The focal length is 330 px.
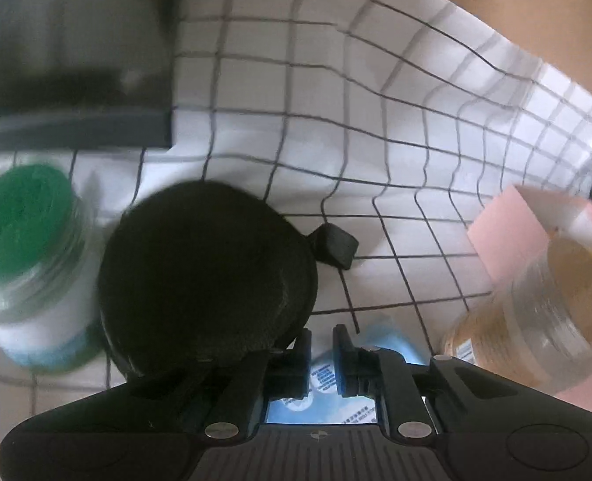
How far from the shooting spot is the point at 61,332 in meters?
0.123

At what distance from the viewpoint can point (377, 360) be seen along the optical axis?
9.8 cm

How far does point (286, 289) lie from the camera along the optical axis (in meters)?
0.170

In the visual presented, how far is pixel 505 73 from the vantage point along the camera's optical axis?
237 millimetres

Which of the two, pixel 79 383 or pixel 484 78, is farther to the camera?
pixel 484 78

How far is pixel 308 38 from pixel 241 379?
230 millimetres

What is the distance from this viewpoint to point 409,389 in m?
0.074

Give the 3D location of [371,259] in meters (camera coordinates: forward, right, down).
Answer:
(0.235, 0.055, 0.013)

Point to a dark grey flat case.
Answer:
(54, 55)

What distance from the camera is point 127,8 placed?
8.9 centimetres

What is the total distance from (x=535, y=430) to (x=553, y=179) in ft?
1.478

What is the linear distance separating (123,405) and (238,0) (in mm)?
244

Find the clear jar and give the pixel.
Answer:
(557, 309)

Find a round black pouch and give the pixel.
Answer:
[202,273]

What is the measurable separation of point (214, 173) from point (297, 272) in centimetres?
9.4

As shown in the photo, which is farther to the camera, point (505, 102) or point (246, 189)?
point (505, 102)

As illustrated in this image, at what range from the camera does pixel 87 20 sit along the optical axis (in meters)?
0.087

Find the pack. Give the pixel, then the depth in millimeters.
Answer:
(382, 335), 179 millimeters

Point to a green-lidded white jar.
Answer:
(19, 229)

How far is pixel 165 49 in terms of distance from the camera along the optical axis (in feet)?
0.346

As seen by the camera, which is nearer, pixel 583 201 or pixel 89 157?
pixel 89 157

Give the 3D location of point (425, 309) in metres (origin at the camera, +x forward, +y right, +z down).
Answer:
(0.216, 0.092, 0.048)

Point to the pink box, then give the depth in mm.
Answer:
(505,229), 229 mm
